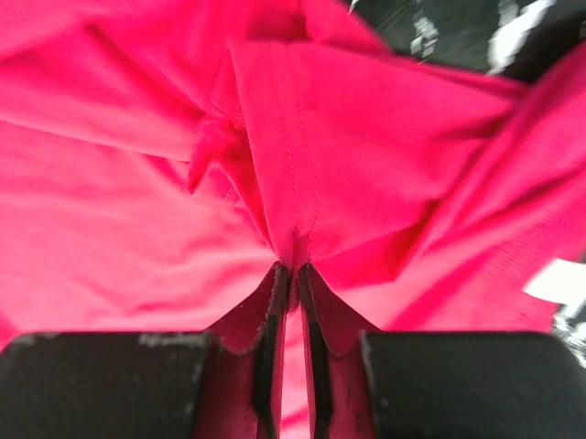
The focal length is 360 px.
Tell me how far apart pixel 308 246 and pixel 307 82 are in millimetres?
75

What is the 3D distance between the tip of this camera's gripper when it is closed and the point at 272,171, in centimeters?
4.4

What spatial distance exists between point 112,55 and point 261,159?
0.082 meters

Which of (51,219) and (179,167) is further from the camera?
(51,219)

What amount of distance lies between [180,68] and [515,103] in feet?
0.493

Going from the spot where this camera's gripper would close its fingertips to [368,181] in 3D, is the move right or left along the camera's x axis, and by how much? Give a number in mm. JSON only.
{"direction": "right", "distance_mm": 36}

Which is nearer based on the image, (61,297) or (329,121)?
(329,121)

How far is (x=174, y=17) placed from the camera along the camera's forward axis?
15.5cm

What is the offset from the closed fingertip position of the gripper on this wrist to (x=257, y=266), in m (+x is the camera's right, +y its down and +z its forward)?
(-0.022, 0.007, 0.067)

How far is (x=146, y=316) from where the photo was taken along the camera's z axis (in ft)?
0.786

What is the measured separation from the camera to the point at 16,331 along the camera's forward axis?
0.261 m

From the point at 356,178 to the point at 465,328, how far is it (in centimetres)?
11.6

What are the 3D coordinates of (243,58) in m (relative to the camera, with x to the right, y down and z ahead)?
(-0.022, -0.068, 0.147)

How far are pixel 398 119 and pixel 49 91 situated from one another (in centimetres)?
15.9

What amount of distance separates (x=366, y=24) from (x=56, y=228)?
0.204 meters

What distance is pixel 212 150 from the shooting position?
17.2 centimetres

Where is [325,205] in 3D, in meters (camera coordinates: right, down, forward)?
(0.014, -0.009, 0.171)

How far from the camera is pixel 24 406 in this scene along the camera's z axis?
30 mm

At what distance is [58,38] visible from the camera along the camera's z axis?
0.155 metres

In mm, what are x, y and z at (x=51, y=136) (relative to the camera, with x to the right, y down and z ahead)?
(-128, -45, 185)

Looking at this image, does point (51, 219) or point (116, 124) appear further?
point (51, 219)

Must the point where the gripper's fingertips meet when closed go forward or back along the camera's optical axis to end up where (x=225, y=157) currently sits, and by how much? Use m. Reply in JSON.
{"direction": "forward", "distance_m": 0.023}

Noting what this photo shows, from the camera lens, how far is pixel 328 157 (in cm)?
16.6

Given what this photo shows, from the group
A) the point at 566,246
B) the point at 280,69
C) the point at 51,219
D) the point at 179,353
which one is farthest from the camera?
the point at 51,219

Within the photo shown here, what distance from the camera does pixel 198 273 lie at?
0.727 feet

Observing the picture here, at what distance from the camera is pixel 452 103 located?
158mm

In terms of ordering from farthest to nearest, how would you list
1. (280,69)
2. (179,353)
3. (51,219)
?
(51,219)
(280,69)
(179,353)
